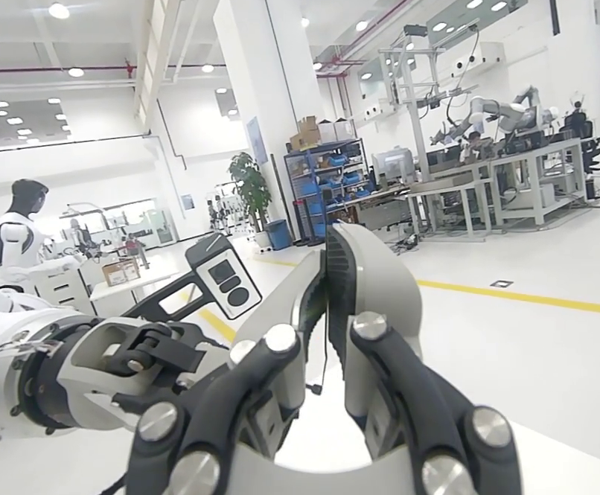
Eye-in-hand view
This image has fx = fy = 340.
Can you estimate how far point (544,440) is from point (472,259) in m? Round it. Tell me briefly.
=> I get 2.9 meters.
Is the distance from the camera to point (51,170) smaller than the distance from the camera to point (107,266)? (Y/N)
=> N.
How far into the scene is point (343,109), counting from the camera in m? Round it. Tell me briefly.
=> 6.1 meters from the camera.
